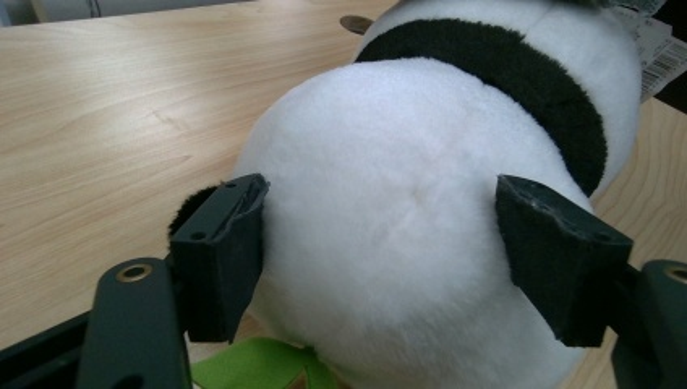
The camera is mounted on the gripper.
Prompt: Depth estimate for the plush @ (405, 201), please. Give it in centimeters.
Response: Somewhere near 10.8 cm.

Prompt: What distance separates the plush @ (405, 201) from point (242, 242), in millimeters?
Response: I'd say 51 mm.

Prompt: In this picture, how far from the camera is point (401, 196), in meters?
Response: That's 0.109 m.

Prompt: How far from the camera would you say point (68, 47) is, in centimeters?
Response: Close to 26.1 cm.

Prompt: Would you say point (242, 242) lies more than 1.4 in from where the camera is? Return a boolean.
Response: True

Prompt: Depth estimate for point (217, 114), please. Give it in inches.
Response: It's about 9.6 in away.

